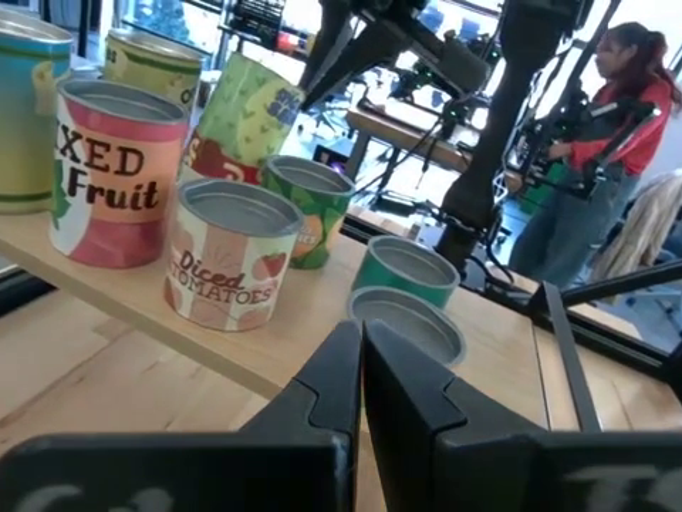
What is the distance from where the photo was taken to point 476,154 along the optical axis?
2.129ft

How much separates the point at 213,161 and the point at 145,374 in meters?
0.19

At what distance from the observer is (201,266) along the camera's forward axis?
217mm

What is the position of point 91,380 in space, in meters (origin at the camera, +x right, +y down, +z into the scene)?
(-0.197, 0.098, 0.352)

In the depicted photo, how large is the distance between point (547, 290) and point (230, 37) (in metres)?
4.45

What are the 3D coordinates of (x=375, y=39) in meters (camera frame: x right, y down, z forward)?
(0.023, -0.146, 0.312)

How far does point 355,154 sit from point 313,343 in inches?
74.76

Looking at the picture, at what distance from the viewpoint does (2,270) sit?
40.0cm

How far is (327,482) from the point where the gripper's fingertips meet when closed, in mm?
74

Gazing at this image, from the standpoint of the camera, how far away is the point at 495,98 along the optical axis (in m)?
0.60

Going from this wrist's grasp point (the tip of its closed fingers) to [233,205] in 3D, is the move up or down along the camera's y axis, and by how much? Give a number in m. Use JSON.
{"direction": "up", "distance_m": 0.048}

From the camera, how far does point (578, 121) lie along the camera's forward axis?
77.95 inches

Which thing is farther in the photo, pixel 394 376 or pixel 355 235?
pixel 355 235

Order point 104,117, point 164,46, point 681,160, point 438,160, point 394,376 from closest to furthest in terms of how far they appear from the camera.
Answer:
point 394,376 → point 104,117 → point 164,46 → point 438,160 → point 681,160

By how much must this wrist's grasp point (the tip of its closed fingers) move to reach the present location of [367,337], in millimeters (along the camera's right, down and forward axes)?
(1, -3, -14)

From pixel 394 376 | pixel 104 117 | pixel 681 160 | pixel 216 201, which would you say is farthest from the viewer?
pixel 681 160

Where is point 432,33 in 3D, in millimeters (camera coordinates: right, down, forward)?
(62, -152, 318)

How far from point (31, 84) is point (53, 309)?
24.2 cm

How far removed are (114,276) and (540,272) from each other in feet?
7.28

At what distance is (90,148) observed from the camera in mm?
214

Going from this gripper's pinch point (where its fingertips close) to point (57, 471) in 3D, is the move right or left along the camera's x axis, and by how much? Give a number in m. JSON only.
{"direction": "left", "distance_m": 0.027}

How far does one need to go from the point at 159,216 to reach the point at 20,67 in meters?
0.10

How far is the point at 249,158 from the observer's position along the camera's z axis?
312 mm

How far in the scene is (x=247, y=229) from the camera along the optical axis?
23.1 cm

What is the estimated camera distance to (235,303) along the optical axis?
0.23 m

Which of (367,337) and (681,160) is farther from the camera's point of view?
(681,160)

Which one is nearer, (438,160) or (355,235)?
(355,235)
